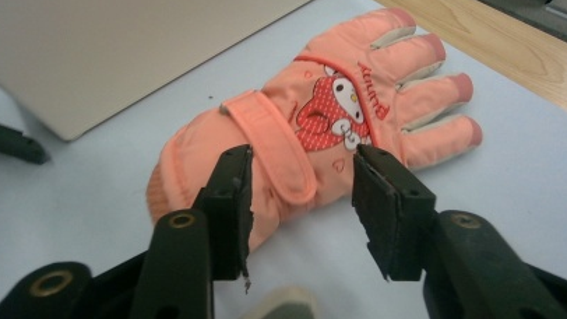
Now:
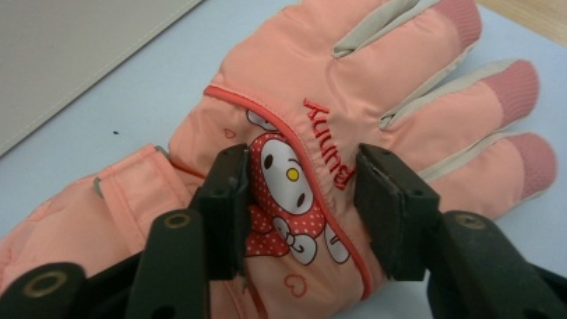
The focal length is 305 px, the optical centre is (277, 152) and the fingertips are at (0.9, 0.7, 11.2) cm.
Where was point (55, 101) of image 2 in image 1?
[172, 72]
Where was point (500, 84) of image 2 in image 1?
[456, 81]
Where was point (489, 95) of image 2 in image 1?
[452, 84]
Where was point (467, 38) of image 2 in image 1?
[439, 56]
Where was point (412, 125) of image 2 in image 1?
[414, 91]
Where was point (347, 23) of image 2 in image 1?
[377, 33]
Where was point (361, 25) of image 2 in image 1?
[384, 36]
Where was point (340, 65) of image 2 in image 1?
[373, 53]
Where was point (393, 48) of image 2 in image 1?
[400, 50]
